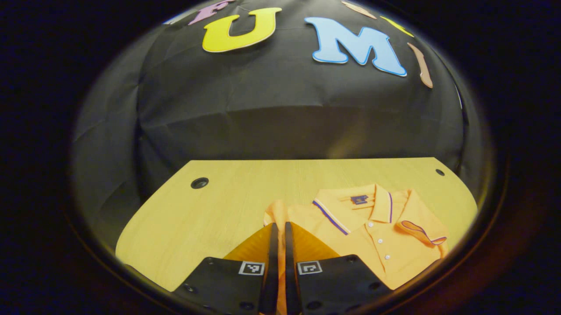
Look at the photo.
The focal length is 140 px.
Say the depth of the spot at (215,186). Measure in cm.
Around 30.7 cm.
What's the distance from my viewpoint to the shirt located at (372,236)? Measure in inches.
Depth: 6.0 in.
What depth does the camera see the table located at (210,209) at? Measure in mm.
That's 239 mm.
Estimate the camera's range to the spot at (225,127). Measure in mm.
About 410 mm.
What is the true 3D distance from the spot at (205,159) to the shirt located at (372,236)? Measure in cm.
Somewhere around 56.0 cm.
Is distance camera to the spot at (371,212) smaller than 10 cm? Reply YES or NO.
NO
